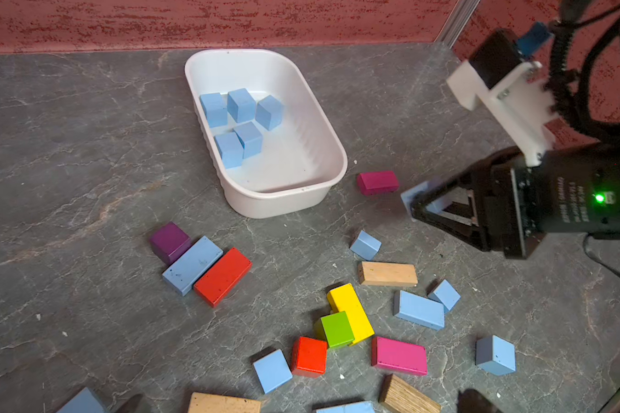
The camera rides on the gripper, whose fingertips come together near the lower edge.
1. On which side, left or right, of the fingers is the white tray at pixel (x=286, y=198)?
Left
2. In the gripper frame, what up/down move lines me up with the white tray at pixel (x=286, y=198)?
Down by 1.6 in
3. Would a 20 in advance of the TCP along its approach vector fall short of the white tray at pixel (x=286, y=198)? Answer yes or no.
No
